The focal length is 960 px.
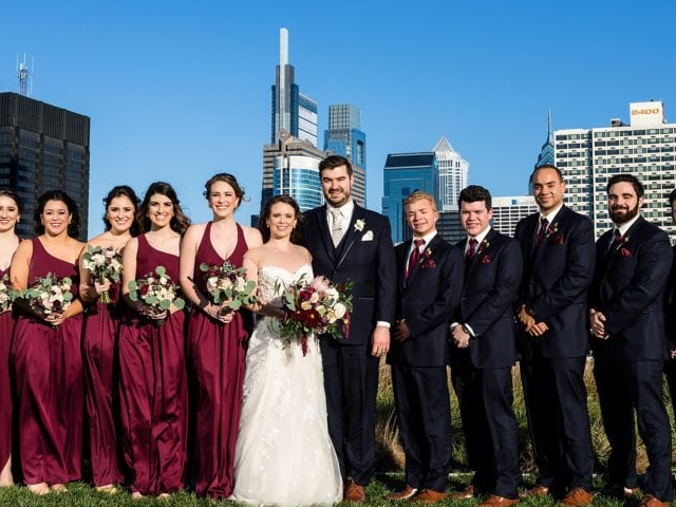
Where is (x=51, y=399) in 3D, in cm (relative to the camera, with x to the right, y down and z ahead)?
(-242, 123, 809)

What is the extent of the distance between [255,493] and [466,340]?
2007 mm

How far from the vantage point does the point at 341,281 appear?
7766mm

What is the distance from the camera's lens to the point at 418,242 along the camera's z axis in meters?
7.85

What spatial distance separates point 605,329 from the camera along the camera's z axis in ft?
24.4

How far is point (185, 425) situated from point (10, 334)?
70.4 inches

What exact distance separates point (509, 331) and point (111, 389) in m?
3.36

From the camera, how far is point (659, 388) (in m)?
7.38

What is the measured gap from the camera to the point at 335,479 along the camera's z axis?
739cm

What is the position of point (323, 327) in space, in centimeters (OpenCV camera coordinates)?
(-11, 56, 727)

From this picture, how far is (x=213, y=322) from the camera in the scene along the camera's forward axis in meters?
7.73

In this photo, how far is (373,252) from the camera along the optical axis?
25.6 ft

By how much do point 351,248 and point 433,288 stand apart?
2.43ft

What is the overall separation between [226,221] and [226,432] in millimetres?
1696

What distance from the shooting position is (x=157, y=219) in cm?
800

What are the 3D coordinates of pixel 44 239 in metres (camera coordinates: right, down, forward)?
(-2.53, -0.12, 8.23)

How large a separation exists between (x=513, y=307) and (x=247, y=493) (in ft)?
8.43

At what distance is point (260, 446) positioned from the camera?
24.1ft
